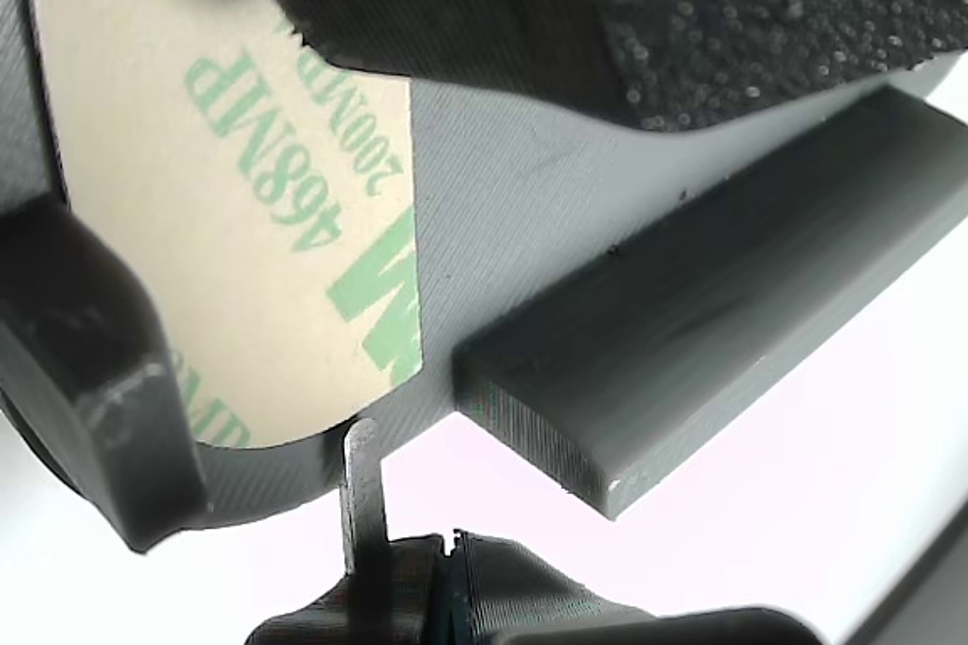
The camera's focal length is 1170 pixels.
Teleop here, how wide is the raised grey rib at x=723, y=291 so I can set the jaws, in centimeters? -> 2.3
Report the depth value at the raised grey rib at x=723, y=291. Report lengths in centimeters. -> 12.3
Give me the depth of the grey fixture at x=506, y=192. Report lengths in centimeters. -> 10.7
